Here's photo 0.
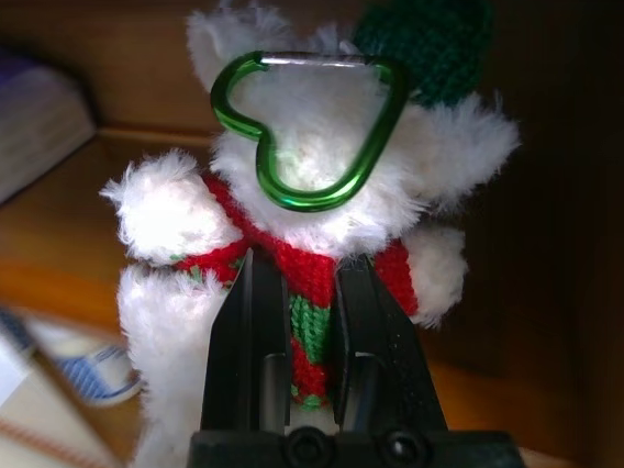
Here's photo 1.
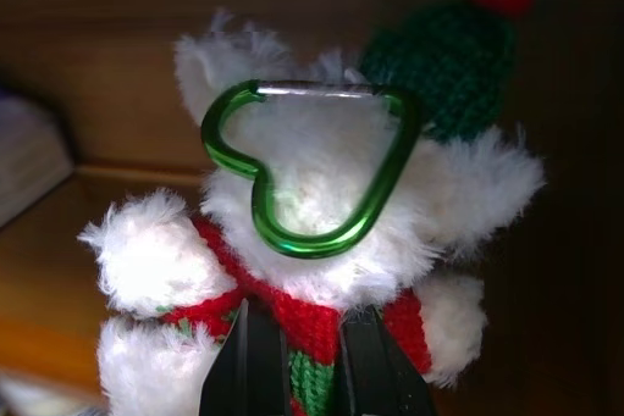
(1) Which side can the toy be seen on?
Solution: left
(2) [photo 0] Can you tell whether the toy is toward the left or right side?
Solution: left
